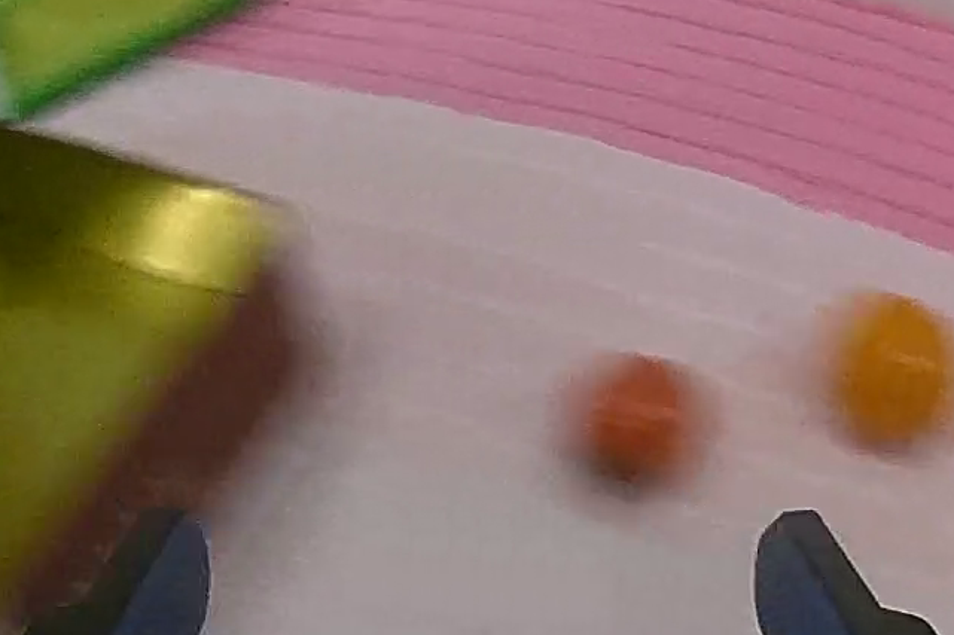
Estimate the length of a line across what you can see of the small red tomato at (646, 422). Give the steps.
Actual span ~ 2.9 cm
Opposite edges: (573, 418), (701, 425)
Span in pixels = sqrt((701 - 573)**2 + (425 - 418)**2) = 128 px
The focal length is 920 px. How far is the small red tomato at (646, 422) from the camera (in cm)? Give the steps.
Depth = focal length * actual span / span in pixels = 920 * 2.9 / 128 = 20.8 cm
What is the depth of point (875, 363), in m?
0.204
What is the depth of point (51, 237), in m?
0.284
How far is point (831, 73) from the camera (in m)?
0.331
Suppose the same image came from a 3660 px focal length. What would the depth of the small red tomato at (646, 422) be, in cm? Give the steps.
Depth = focal length * actual span / span in pixels = 3660 * 2.9 / 128 = 82.9 cm
